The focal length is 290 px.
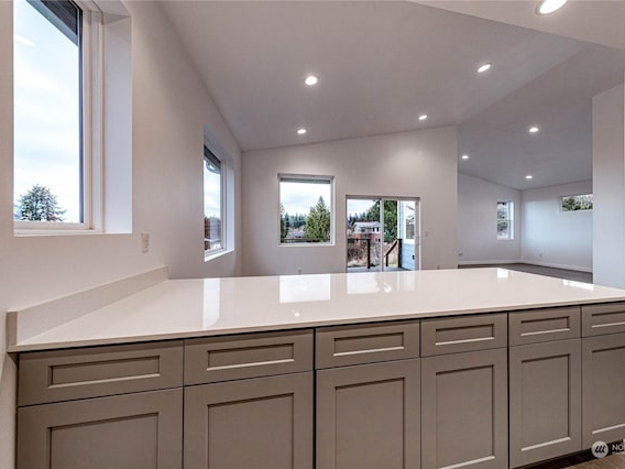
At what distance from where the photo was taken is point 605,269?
12.7 feet

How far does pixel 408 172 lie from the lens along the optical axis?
6246 millimetres

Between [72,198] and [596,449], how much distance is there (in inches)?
113

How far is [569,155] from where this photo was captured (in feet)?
22.4

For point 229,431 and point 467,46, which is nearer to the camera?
point 229,431

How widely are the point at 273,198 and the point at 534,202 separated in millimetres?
9234

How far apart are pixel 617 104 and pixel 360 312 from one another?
5.27 metres

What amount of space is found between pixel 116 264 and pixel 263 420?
96 cm

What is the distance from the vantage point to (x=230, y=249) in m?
4.79

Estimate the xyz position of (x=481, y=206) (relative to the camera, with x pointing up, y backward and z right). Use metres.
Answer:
(0.97, -9.95, 5.87)

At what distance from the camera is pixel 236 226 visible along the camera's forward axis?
16.9ft

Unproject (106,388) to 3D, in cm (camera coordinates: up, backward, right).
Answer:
(-48, -94, -64)

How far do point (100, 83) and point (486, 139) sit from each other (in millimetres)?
7484

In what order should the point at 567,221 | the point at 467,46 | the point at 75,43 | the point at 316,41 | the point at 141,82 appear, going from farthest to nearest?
the point at 567,221
the point at 467,46
the point at 316,41
the point at 141,82
the point at 75,43

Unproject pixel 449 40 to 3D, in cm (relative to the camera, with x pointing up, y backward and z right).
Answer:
(195, -289, 138)

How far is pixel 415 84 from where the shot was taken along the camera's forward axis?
12.5ft

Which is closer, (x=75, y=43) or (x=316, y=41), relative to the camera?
(x=75, y=43)

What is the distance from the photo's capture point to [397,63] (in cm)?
315

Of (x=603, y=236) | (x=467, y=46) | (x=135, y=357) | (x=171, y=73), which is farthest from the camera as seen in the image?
(x=603, y=236)

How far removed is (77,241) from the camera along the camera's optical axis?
1.14 m

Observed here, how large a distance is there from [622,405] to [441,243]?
16.7 feet

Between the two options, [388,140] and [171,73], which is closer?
[171,73]

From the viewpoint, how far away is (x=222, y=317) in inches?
44.2
